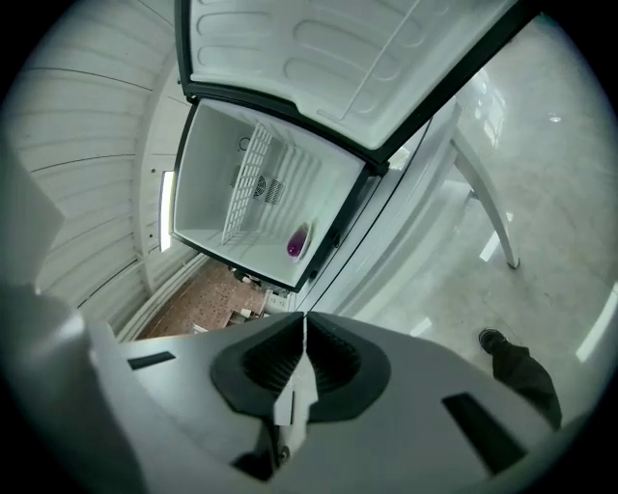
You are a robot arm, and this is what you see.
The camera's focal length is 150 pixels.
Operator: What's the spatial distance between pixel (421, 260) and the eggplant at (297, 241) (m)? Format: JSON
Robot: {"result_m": 0.314}
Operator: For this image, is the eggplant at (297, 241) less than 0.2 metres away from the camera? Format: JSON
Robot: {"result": false}
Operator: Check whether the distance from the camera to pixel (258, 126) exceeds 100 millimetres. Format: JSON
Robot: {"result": true}
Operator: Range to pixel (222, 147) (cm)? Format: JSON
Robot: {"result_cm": 37.1}
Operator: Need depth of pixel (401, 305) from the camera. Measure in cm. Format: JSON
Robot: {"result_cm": 17.8}
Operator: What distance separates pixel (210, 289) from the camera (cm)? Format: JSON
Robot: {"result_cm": 286.2}
